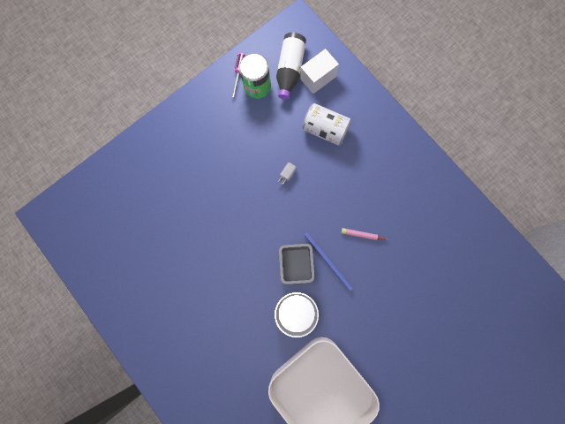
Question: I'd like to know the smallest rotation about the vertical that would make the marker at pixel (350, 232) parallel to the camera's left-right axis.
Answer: 11 deg.

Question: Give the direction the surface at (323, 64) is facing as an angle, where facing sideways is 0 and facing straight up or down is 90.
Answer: 90 deg.

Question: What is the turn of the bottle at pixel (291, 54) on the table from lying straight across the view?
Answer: 79 deg.

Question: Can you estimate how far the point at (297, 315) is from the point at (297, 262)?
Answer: 5.1 inches.

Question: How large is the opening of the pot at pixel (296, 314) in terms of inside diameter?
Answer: 3.9 inches.

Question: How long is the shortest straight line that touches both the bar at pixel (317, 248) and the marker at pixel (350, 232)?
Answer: 2.6 inches.

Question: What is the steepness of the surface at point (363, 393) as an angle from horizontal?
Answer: 0 deg.

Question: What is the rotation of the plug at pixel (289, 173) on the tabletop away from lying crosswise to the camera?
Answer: 57 deg.

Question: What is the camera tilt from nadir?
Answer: 10 deg.

